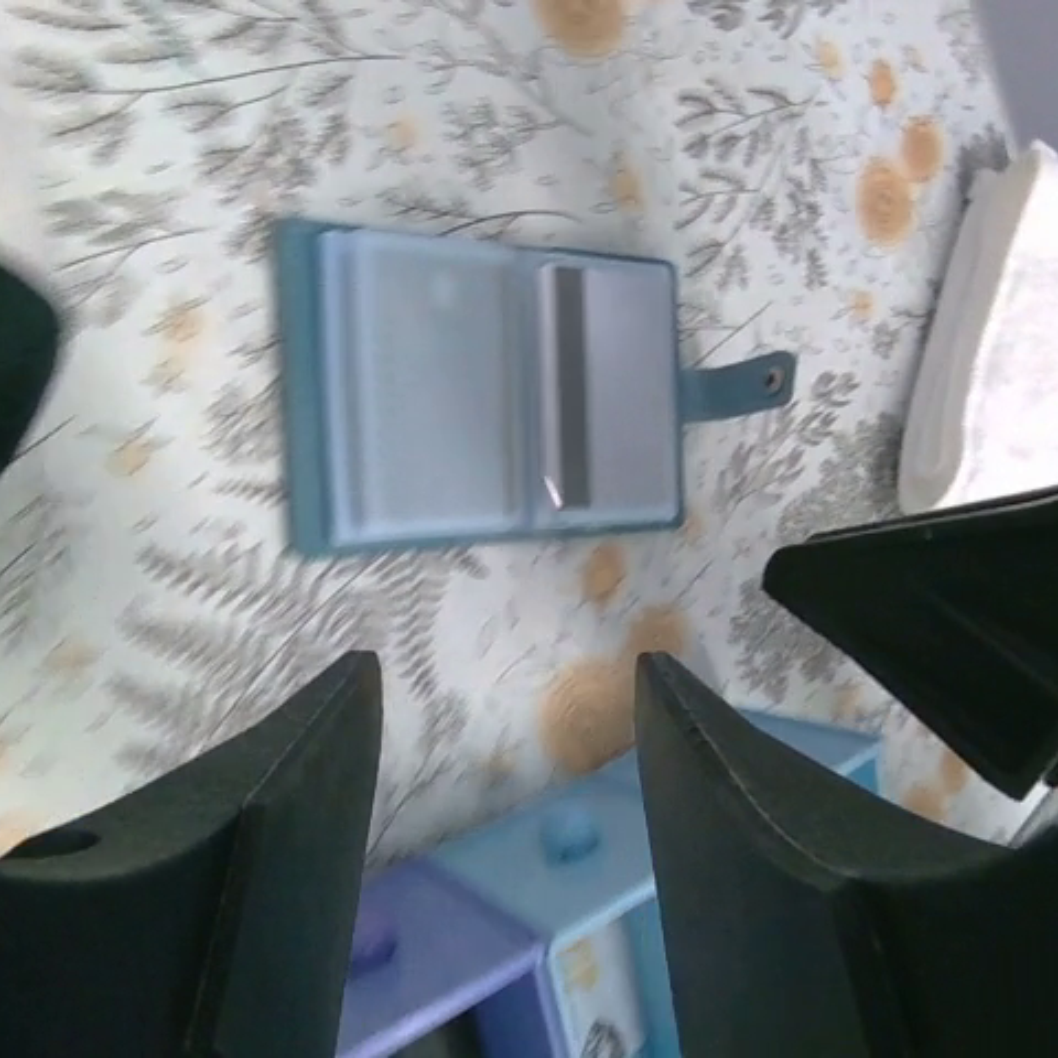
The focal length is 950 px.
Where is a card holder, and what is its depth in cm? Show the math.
Position in the image: (490, 391)
Endpoints: (532, 247), (546, 537)
Apparent size = √((546 - 532)² + (537 - 247)²) = 290 px
Physical size ≈ 10.1 cm
Depth = focal length × physical size / apparent size = 950 × 10.1 / 290 = 33.1 cm
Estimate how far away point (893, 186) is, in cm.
44.6
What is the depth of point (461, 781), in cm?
33.2
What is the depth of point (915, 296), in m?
0.458
